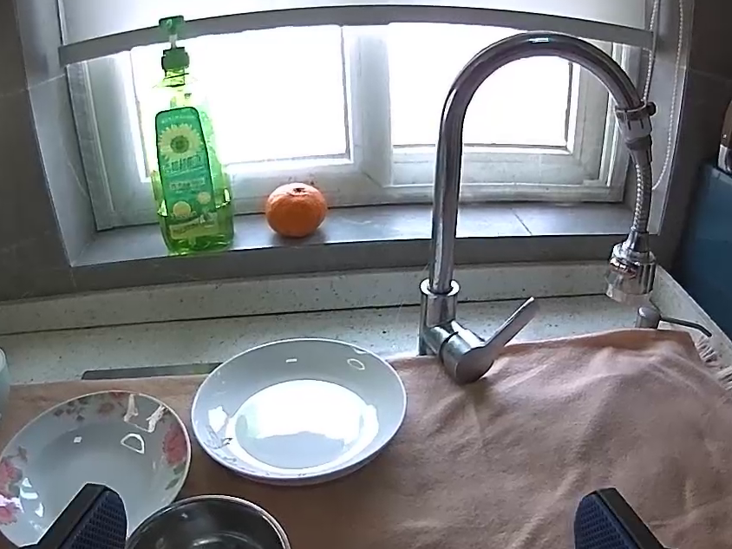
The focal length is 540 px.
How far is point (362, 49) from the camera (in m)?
0.614
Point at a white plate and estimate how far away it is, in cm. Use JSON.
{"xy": [294, 411], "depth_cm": 47.1}
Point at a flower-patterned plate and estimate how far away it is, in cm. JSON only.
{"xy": [126, 442], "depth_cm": 43.0}
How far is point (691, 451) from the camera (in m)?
0.400
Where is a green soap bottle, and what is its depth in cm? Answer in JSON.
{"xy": [193, 199], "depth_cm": 58.4}
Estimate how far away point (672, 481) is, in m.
0.377
